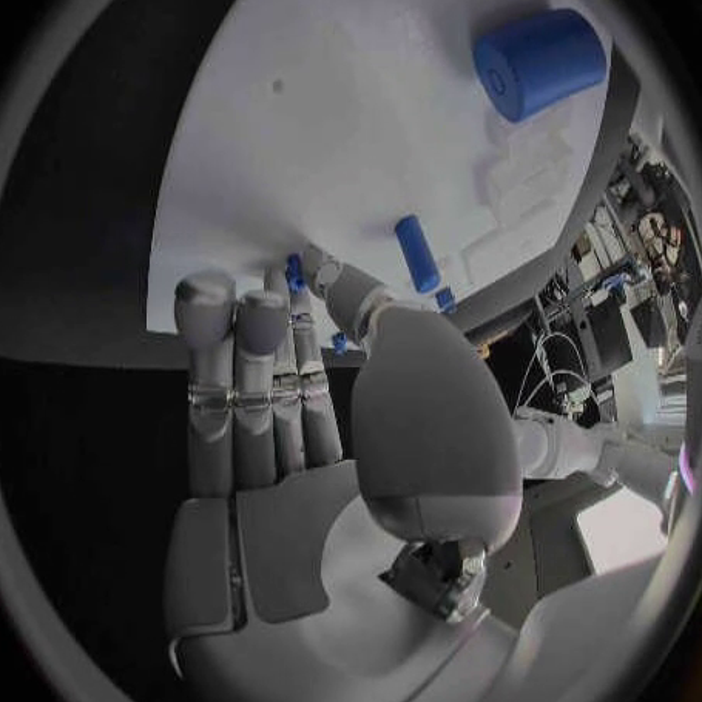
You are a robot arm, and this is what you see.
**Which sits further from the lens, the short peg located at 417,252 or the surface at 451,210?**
The surface at 451,210

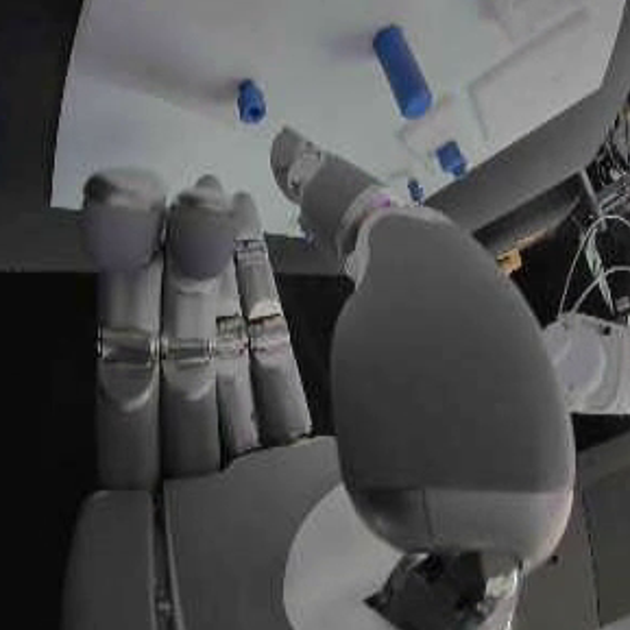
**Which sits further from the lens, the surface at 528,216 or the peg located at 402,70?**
The surface at 528,216

